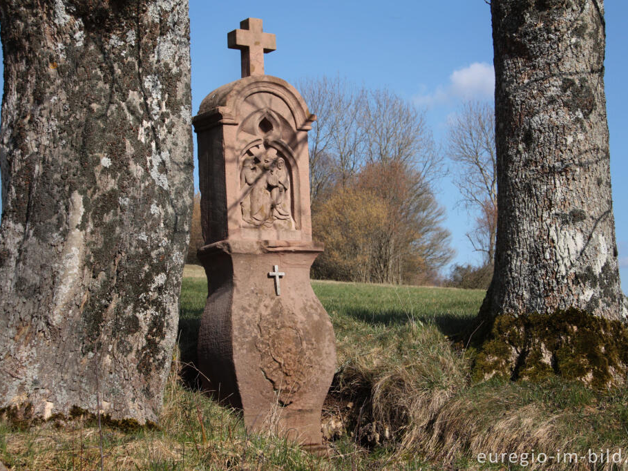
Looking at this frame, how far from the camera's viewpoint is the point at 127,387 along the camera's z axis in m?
4.38

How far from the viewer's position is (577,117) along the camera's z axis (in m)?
6.12

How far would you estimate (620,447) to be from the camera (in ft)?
15.1

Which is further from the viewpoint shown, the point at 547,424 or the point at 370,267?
the point at 370,267

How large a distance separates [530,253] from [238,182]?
266cm

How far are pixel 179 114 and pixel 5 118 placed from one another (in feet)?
3.63

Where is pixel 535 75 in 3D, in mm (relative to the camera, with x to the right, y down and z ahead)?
(2005, -1446, 6242)

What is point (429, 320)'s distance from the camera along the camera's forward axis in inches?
285

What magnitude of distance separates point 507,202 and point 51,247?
4.02m

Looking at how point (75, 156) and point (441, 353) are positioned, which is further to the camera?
point (441, 353)

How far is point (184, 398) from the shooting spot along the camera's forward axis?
16.5 feet

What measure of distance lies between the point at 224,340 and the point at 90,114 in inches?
85.2

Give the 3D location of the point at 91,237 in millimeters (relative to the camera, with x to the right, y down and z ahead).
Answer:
(-1395, 11, 4297)

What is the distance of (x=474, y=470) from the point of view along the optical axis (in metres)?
4.72

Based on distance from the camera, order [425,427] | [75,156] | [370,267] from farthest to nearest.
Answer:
[370,267] > [425,427] > [75,156]

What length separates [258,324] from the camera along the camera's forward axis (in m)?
5.71

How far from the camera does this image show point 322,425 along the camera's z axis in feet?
20.3

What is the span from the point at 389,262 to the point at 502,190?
2079cm

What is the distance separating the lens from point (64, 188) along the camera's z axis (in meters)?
4.24

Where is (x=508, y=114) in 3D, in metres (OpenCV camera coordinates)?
(1.79, -1.12, 6.36)

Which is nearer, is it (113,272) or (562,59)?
(113,272)

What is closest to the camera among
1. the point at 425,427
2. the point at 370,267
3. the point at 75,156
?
the point at 75,156

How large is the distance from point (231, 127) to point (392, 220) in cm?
2231
